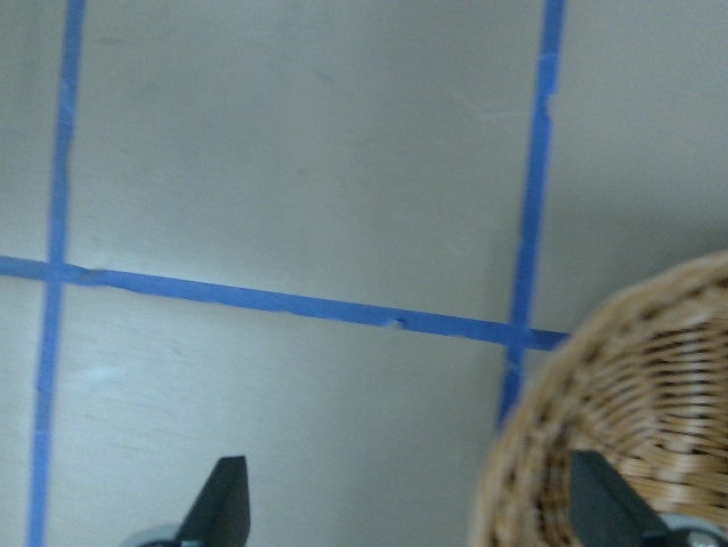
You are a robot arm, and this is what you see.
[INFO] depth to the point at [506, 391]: 26.0 cm
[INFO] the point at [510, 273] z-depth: 25.8 cm
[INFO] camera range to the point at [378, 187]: 26.1 cm
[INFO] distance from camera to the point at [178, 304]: 27.0 cm
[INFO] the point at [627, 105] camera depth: 25.2 cm
